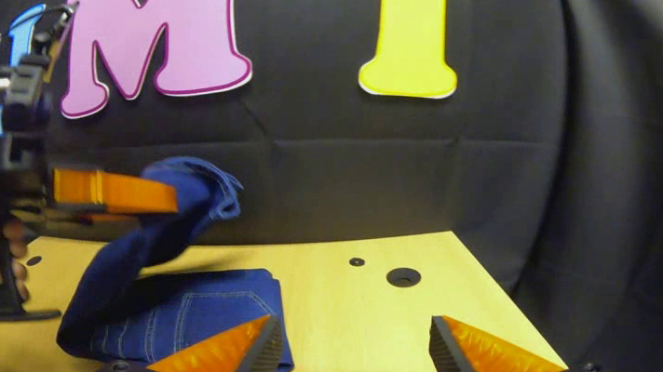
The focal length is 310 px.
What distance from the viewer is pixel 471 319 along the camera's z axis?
31.9 cm

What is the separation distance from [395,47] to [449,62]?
3.60 inches

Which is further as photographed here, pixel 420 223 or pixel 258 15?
pixel 420 223

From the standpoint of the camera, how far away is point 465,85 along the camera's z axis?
0.419 metres

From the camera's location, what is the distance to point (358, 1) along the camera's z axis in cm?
35.5

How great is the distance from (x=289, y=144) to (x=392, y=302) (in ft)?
0.999

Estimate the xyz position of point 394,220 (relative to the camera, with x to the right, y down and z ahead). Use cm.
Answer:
(11.6, 7.3, 54.0)

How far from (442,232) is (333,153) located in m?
0.291

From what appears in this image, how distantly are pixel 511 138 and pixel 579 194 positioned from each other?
0.193m

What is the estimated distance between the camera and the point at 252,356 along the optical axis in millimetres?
96

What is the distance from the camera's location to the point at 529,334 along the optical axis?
0.863 ft

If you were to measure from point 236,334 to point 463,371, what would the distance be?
97 mm

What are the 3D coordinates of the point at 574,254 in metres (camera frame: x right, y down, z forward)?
(0.476, 0.152, 0.430)

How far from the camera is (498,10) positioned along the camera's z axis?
368 mm

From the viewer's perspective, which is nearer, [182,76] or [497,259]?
[182,76]

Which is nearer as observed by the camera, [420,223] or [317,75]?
[317,75]

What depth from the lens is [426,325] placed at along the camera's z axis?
32.7 centimetres

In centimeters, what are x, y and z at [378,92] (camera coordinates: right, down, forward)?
(6.8, -15.6, 41.4)

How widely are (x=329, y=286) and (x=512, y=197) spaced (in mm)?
397

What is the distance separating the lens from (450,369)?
3.60 inches

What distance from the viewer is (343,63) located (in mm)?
392
